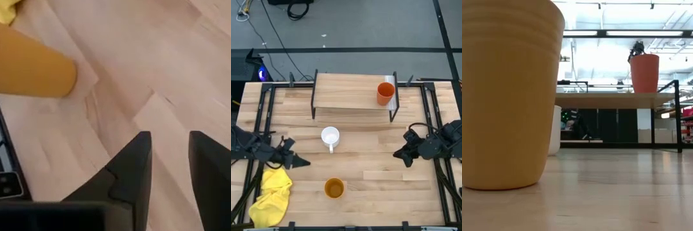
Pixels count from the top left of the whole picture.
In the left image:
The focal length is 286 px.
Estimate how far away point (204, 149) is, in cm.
8.9
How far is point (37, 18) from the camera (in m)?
0.49
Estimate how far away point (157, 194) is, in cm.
28.2
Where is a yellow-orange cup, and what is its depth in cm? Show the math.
Location: (12, 63)
Opposite edges: (14, 94), (22, 34)
Span in pixels = sqrt((22 - 14)^2 + (94 - 34)^2) = 61 px
True span ≈ 7.0 cm
Distance = focal length * true span / span in pixels = 286 * 7.0 / 61 = 32.8 cm
